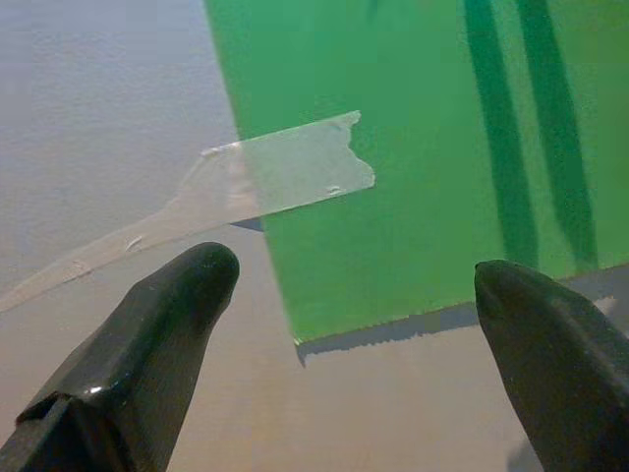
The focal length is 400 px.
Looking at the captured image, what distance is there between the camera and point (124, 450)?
2.36 inches

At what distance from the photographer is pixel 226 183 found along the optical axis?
0.23m

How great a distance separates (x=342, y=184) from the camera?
241 mm

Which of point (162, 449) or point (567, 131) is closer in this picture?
point (162, 449)

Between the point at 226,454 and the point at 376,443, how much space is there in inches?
4.78

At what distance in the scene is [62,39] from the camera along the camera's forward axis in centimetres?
19.5

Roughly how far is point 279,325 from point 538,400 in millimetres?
208

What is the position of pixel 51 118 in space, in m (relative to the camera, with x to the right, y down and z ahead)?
(-0.138, -0.061, 0.206)

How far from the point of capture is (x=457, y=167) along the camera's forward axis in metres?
0.25

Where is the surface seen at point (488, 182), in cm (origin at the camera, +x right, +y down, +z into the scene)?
(11.1, -3.4, 25.7)

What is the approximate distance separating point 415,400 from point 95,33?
322 mm

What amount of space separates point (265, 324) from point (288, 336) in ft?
0.06

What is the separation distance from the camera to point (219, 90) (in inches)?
8.47

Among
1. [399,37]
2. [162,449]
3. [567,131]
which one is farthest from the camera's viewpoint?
[567,131]

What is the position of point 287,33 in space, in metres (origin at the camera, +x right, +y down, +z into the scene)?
(-0.016, -0.106, 0.209)

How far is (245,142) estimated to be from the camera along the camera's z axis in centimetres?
22.6

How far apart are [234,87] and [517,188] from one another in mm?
190

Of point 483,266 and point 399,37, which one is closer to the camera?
point 483,266

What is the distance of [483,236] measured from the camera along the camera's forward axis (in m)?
0.27

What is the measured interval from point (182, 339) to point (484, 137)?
22.8 cm

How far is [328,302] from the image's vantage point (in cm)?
26.9

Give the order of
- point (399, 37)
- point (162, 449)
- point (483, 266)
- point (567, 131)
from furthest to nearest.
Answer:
point (567, 131) > point (399, 37) > point (483, 266) > point (162, 449)

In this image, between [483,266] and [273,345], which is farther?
[273,345]
